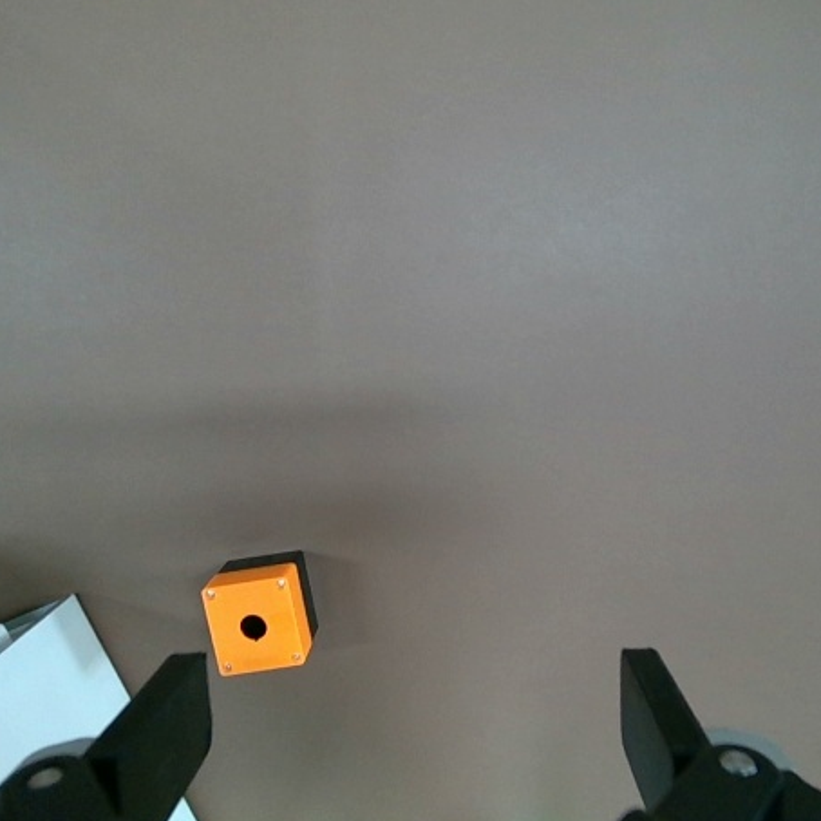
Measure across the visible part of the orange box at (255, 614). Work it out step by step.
Physical size ≈ 8.4 cm
Endpoints: (208, 624), (311, 604)
Size in the image = √((311 - 208)² + (624 - 604)²) = 105 px
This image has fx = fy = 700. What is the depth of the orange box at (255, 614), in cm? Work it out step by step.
Depth = focal length × physical size / size in the image = 700 × 8.4 / 105 = 56.0 cm
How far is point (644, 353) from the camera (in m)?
0.60
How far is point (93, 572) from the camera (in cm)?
63.1
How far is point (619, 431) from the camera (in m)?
0.61
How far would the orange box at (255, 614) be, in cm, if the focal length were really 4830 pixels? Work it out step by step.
Depth = focal length × physical size / size in the image = 4830 × 8.4 / 105 = 386.4 cm
